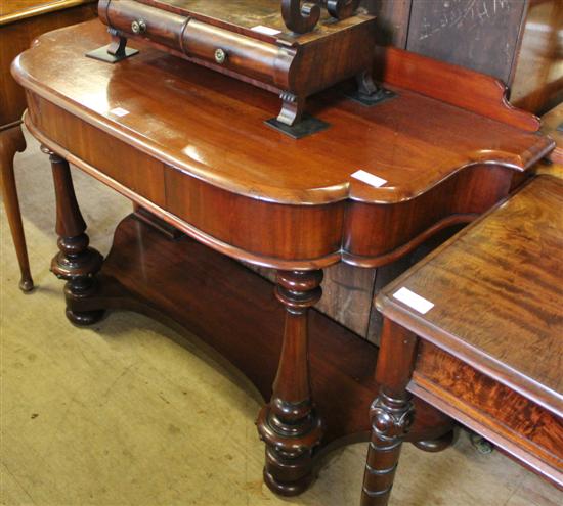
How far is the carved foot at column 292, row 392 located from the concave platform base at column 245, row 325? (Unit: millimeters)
521 mm.
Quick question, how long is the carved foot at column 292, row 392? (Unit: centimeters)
51.2 cm.
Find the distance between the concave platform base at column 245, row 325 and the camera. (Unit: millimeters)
2967 mm.
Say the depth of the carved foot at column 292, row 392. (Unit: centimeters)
247.5 cm.
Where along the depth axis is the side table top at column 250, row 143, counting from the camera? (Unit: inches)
90.1 in.
